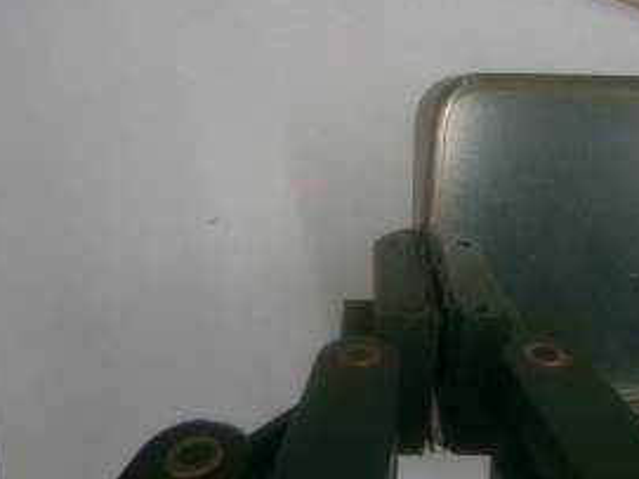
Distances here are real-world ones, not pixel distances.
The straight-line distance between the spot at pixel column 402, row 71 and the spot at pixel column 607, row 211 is 8.4 centimeters.
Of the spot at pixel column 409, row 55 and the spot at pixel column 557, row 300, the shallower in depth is the spot at pixel column 557, row 300.
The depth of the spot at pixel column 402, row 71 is 17.6 centimeters.
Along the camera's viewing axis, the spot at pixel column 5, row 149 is 17.4 centimeters out.
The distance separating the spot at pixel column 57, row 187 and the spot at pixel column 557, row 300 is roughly 15.5 centimeters.
